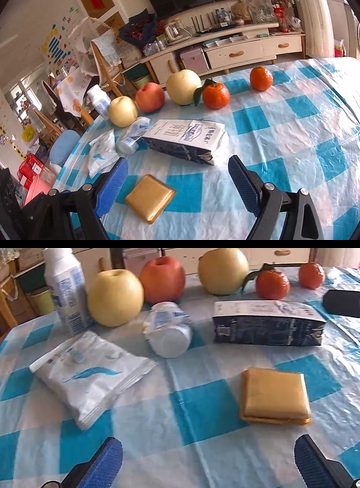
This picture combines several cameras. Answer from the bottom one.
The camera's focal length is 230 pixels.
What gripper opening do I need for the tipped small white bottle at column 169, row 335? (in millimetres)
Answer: ~51 mm
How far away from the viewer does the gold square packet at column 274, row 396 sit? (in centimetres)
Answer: ~18.9 cm
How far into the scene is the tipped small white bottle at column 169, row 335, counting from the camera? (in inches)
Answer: ~9.0 in
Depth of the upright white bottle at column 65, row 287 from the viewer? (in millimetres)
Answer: ~241 mm
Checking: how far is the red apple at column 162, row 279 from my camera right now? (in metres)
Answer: ~0.302 m
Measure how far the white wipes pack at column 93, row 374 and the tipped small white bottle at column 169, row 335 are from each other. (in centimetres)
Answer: ~8.5 cm
